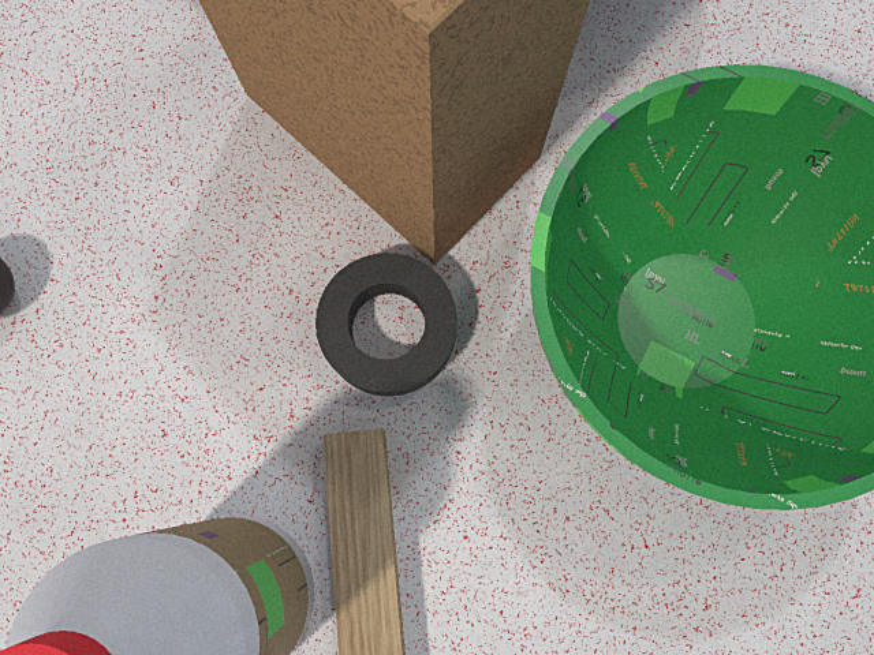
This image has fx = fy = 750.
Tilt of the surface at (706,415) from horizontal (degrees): 50
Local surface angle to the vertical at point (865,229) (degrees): 28
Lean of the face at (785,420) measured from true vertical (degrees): 35
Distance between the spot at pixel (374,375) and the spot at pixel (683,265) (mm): 142
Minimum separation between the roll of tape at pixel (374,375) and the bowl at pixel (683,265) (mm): 42
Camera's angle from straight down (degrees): 11
